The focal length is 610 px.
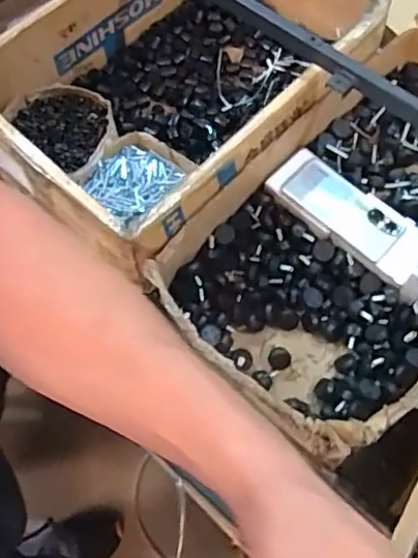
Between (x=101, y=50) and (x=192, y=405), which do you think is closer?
(x=192, y=405)

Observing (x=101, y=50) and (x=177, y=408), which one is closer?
(x=177, y=408)

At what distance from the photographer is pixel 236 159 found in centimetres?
74.7

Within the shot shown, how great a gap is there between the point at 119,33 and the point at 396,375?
665mm

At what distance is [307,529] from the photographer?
314 millimetres

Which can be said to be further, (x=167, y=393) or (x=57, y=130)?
(x=57, y=130)

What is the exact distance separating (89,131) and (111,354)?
576 mm

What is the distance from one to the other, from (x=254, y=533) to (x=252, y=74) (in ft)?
2.590

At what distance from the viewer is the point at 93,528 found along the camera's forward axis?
132.5cm

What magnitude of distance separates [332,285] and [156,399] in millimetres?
492

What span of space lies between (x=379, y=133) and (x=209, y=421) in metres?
0.704

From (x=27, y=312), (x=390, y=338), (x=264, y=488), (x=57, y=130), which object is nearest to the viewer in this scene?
(x=264, y=488)

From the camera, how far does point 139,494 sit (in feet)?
4.454

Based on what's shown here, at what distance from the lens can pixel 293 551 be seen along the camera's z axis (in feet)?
1.011

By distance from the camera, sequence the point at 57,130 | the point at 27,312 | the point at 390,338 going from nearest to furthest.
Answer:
the point at 27,312, the point at 390,338, the point at 57,130

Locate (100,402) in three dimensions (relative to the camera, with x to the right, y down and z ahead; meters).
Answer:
(-0.065, 0.074, 0.379)

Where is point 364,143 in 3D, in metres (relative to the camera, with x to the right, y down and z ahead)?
(0.238, -0.207, 0.911)

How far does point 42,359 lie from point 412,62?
775 millimetres

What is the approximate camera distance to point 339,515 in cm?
32.4

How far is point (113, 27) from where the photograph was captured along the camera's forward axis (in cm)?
93.5

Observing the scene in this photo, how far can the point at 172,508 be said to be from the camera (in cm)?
135.5

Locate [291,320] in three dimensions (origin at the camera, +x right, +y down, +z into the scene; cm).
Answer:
(10.9, 5.3, 81.2)

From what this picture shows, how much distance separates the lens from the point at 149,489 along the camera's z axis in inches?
53.72
